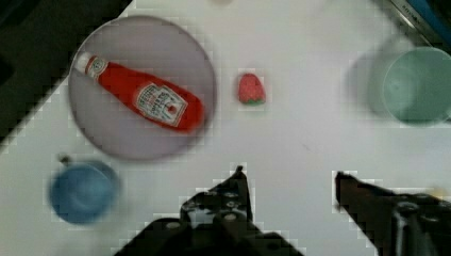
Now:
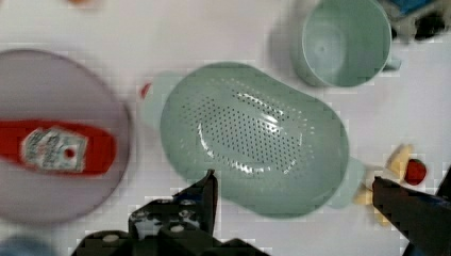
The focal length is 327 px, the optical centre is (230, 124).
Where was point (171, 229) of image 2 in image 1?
on the gripper
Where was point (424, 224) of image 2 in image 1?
on the gripper
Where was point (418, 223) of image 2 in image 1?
on the gripper
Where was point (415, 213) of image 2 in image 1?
on the gripper
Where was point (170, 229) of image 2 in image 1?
on the gripper
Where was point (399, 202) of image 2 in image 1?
on the gripper
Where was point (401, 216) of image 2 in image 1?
on the gripper
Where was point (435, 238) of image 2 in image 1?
on the gripper
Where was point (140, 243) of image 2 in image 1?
on the gripper
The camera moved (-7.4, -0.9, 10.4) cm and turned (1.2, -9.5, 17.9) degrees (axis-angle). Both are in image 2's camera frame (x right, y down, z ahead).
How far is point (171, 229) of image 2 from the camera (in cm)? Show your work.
Match in image 1: it moves with the camera, so can't triangulate
Estimated depth ≈ 10.1 cm
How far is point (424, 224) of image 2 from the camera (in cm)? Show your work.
Match in image 1: it moves with the camera, so can't triangulate
Estimated depth ≈ 12.9 cm
